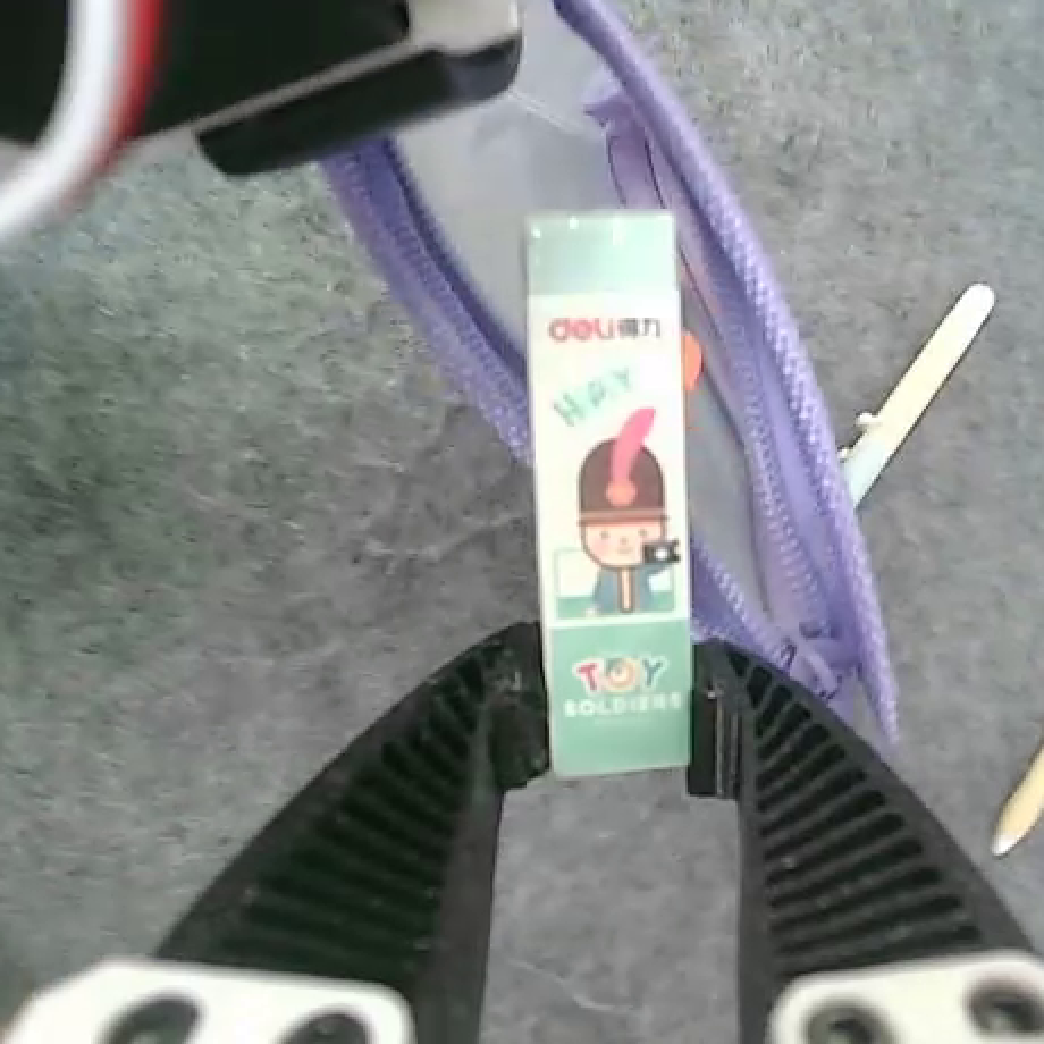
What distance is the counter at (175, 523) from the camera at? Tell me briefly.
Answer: Somewhere near 11.1 in.
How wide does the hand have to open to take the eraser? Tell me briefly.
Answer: Around 0.7 in, I'd say.
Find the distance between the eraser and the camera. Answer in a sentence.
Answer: I'd estimate 5.0 in.
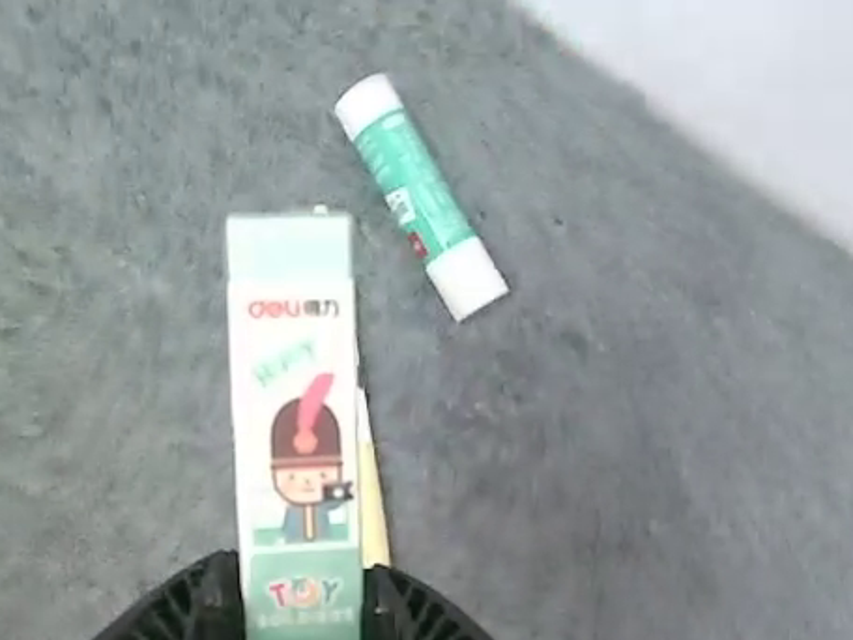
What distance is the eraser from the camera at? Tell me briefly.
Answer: Somewhere near 4.9 in.
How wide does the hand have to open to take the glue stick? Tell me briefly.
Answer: Around 0.8 in, I'd say.
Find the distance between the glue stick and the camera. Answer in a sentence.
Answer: I'd estimate 11.1 in.
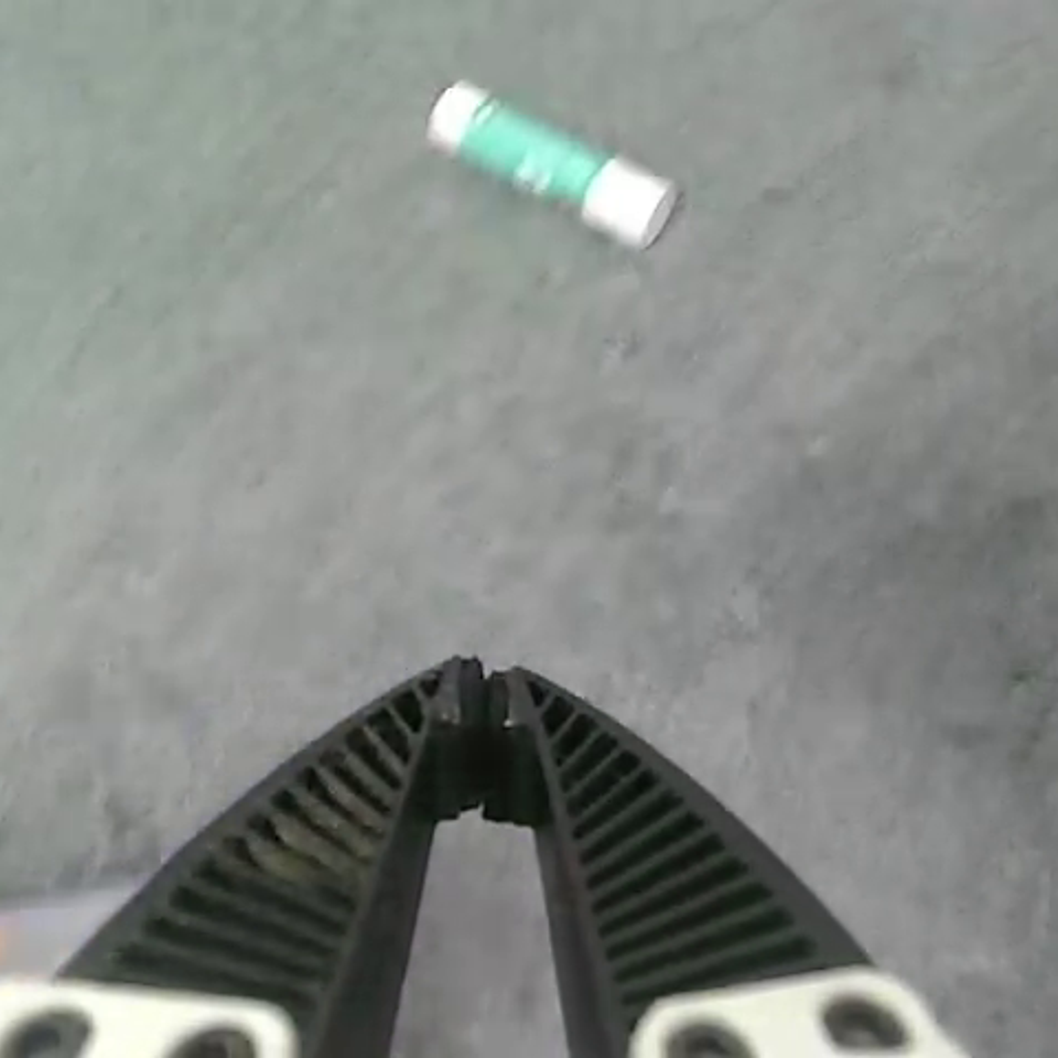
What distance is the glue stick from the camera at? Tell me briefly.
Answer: Somewhere near 12.7 in.
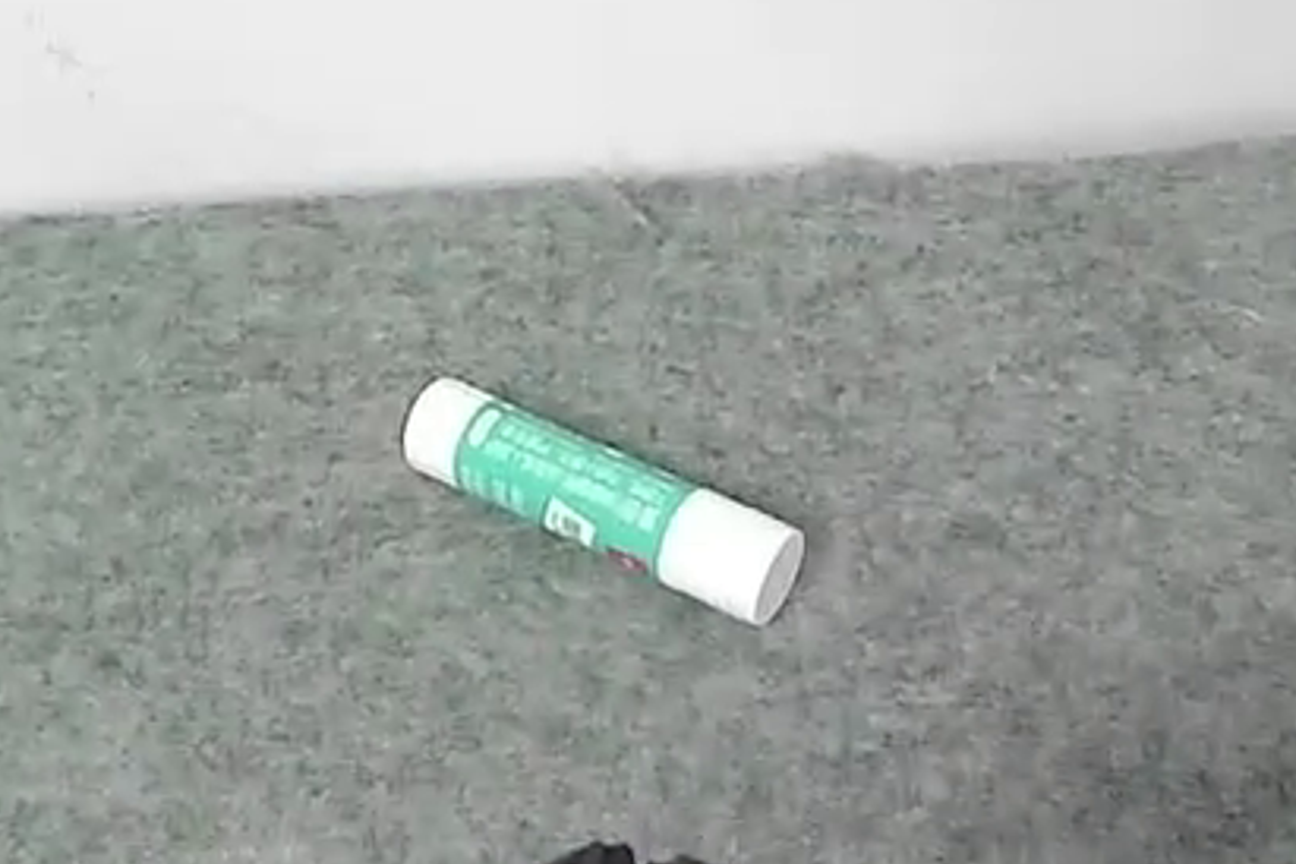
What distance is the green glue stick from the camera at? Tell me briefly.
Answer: Somewhere near 11.0 in.
